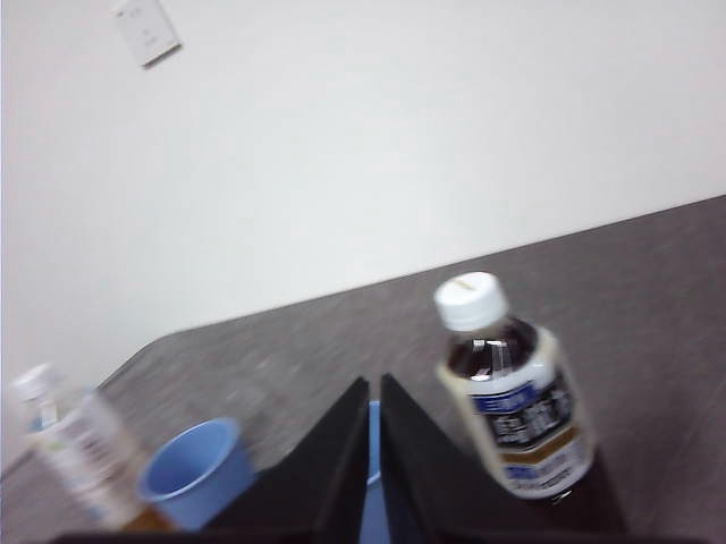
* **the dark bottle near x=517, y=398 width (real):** 6cm
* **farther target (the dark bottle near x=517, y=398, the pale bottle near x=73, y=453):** the pale bottle
